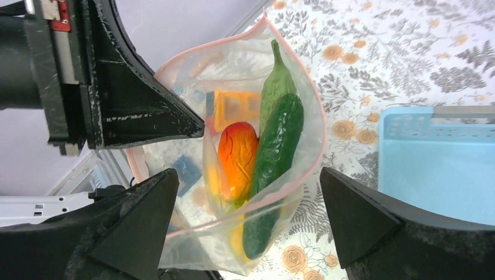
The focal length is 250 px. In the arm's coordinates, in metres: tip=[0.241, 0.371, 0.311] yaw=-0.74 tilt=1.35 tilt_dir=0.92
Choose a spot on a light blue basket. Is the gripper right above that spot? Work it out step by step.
Light blue basket: at (437, 151)
Spot straight below the gripper: (319, 231)
Offset right in the picture: about 0.193 m
Offset up in the picture: about 0.109 m
Picture right, in the arm's axes = (cos(yaw), sin(yaw)) = (cos(-0.74), sin(-0.74)) = (0.738, -0.674)
Picture up, in the arm's axes = (-sin(yaw), cos(yaw)) = (0.674, 0.738)
Move = offset right * picture right + offset up * picture up = 0.193 * (0.738, -0.674) + 0.109 * (0.674, 0.738) = (0.216, -0.050) m
Target = tip + move = (0.241, 0.371) + (0.216, -0.050) = (0.457, 0.321) m
Distance to move = sqrt(0.216^2 + (-0.050)^2) = 0.222 m
Lined up (within 0.02 m)? 0.222 >= 0.02, so no
